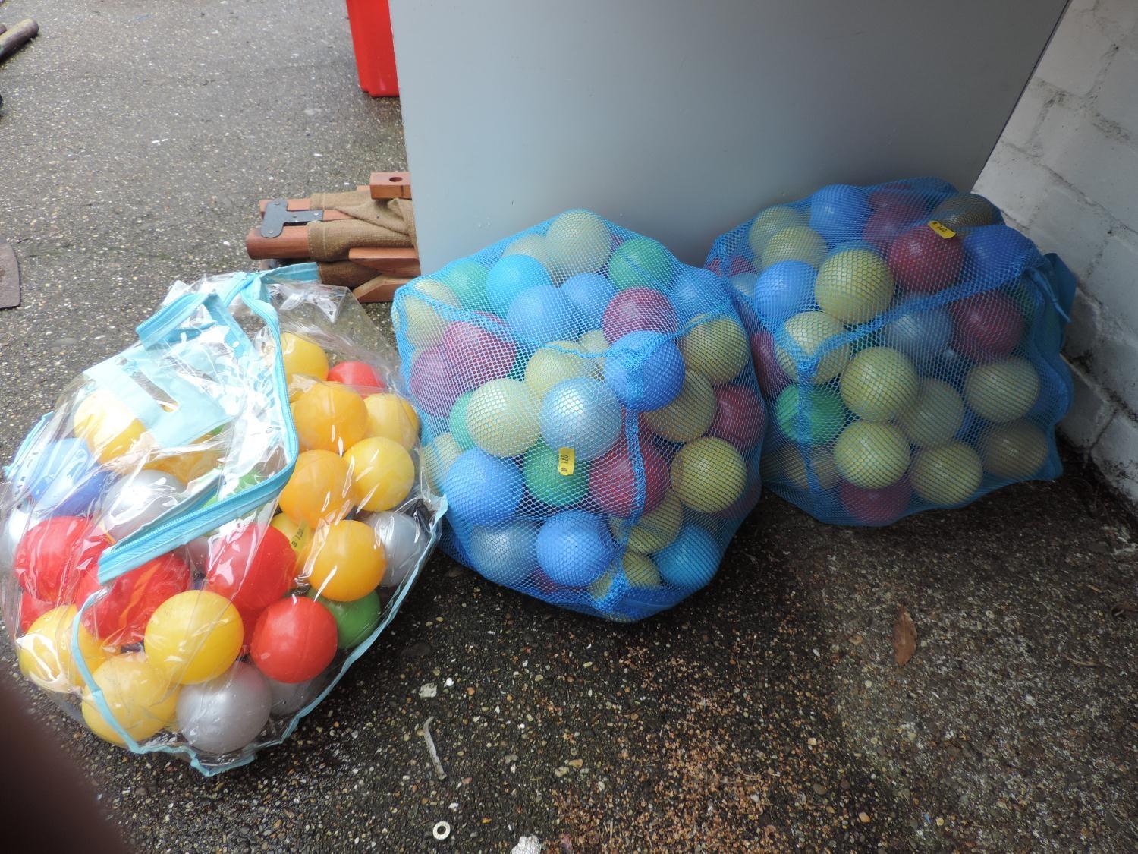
Question: Measure the width of the red plastic ball @ <131, 598> from the image. In mm, please. Format: JSON
Answer: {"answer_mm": 51}

Question: Looking at the yellow plastic ball @ <193, 637>, how wide is it, in mm? Format: JSON
Answer: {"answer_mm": 62}

Question: If you measured the red plastic ball @ <131, 598> with a tape, what would you get along its longest side, in mm? Format: JSON
Answer: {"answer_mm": 74}

Question: What is the depth value of the blue mesh bag of balls @ <583, 416>, in mm? Format: JSON
Answer: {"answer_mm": 611}

Question: From the camera, how far is the blue plastic ball @ <580, 417>, in mm? Format: JSON
Answer: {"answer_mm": 611}

